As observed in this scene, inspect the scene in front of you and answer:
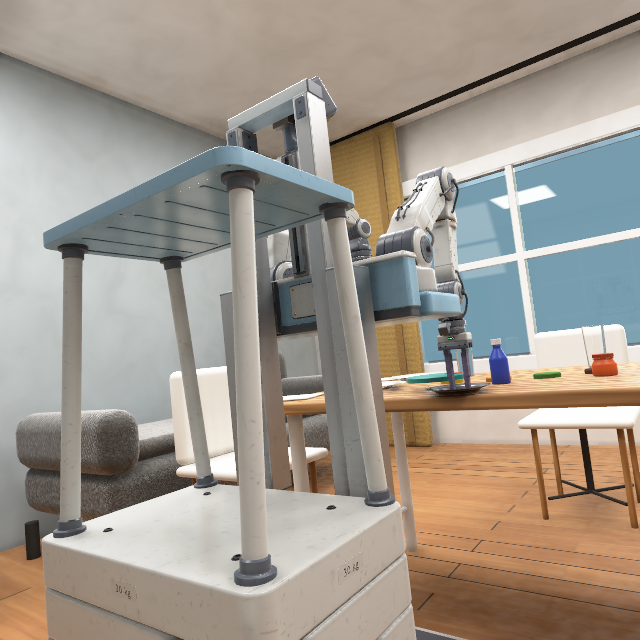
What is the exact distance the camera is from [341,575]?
0.661 metres

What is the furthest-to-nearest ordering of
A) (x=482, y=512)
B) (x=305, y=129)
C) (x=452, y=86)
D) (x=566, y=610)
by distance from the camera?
1. (x=452, y=86)
2. (x=482, y=512)
3. (x=566, y=610)
4. (x=305, y=129)

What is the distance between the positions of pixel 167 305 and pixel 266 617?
11.452 ft

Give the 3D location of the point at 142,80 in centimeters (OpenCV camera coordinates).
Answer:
(-126.1, -170.1, 353.0)

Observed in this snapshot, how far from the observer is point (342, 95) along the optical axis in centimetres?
402.5

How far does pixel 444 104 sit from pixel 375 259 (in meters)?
3.925

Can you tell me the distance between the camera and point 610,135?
3673 mm

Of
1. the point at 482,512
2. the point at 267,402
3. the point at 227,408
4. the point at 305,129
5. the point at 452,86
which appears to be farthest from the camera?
the point at 452,86

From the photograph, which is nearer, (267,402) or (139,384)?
(267,402)

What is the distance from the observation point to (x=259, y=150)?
4.889m

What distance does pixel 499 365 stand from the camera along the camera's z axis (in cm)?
140.8

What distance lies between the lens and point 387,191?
4.525m

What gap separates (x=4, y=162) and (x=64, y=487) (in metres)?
2.900

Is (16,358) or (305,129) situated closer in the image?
(305,129)

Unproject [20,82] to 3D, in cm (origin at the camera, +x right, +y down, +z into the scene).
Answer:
(-190.0, -150.7, 315.3)

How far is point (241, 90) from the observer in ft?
12.447

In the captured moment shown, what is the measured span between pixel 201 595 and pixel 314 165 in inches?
30.13

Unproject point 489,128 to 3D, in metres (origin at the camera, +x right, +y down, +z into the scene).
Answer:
(1.431, -1.617, 4.197)

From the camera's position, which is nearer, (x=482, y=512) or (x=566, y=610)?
(x=566, y=610)

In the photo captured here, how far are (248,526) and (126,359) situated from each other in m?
3.171

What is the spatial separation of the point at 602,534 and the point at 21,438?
9.147ft

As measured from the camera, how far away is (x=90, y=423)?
218.5cm

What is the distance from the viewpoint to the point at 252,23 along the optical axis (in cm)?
306.4
